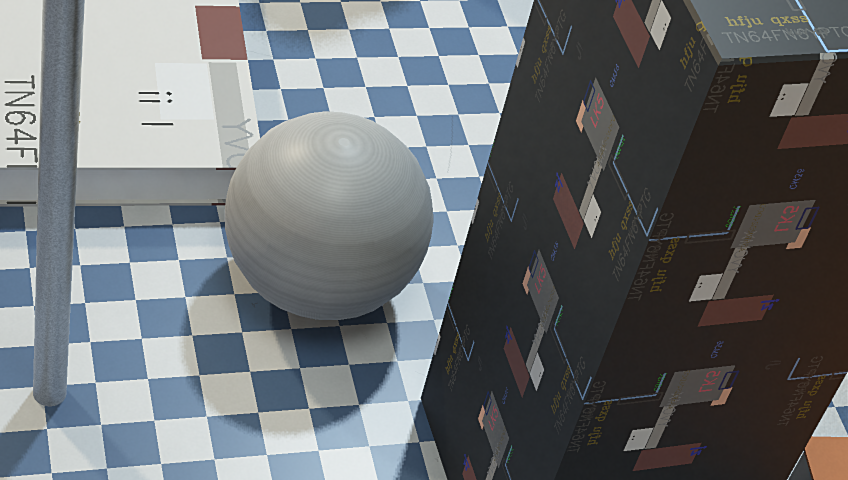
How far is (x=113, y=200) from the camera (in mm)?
510

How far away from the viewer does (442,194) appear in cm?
53.7

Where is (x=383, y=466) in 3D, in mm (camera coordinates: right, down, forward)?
(-11, 59, 465)

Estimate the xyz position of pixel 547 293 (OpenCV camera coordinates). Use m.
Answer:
(0.027, 0.012, 0.386)

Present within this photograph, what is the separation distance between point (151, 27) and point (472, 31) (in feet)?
0.365

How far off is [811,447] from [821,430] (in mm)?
47

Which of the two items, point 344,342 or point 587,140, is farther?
point 344,342

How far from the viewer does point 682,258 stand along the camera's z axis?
0.342 metres

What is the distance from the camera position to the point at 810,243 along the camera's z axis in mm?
349

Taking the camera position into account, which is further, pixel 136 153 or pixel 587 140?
pixel 136 153

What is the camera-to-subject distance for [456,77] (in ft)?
1.883

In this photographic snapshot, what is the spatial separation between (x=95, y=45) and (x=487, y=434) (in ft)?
0.605

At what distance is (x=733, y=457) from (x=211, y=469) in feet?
0.443

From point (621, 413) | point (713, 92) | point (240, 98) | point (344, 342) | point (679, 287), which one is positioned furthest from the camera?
point (240, 98)

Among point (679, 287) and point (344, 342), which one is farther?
point (344, 342)

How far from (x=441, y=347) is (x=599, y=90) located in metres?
0.127

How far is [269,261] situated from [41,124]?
0.091 meters

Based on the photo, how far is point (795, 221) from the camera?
13.49 inches

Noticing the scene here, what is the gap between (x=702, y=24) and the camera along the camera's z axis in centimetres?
30.8

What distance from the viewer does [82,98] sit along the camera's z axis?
515 millimetres

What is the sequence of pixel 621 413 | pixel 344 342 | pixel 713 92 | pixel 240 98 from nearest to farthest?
pixel 713 92
pixel 621 413
pixel 344 342
pixel 240 98

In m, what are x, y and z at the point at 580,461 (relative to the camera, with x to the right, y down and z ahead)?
(0.034, 0.049, 0.389)

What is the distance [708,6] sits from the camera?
31.2 centimetres
